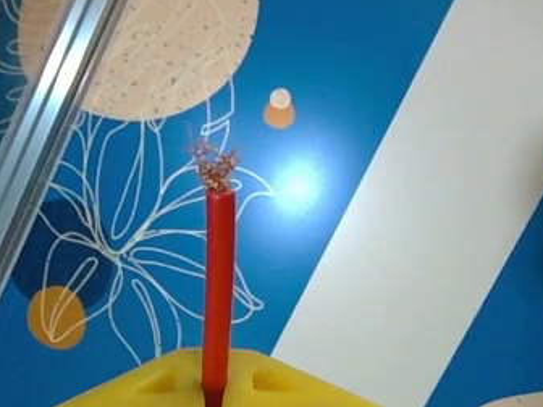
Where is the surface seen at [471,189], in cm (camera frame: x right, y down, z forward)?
(15.2, -1.2, 50.7)

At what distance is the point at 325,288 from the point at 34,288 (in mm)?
272

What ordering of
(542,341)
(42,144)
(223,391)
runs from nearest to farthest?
(223,391), (542,341), (42,144)

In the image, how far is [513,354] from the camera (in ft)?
1.677

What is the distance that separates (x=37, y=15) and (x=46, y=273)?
0.239 m

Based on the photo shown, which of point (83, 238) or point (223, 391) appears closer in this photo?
point (223, 391)

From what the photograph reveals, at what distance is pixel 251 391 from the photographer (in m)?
0.081

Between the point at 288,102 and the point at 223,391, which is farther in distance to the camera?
the point at 288,102

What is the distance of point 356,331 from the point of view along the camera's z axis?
0.533m

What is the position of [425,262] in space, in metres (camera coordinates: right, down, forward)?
(0.119, 0.045, 0.518)

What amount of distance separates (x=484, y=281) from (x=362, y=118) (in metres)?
0.156

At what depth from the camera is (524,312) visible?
0.507 metres

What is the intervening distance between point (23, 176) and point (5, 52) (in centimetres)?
11.8

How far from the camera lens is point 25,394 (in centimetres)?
60.0

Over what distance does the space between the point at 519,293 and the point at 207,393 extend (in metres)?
0.471

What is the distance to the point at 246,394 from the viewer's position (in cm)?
8.0

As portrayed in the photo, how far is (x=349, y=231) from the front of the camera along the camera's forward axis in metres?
0.528

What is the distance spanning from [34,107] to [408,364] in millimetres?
378

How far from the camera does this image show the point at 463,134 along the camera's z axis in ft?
1.657

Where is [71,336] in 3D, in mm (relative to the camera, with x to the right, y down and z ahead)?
(-186, 123, 585)

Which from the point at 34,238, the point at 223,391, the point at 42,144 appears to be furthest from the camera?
the point at 34,238

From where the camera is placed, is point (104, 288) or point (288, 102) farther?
point (104, 288)

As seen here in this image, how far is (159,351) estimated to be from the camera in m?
0.569
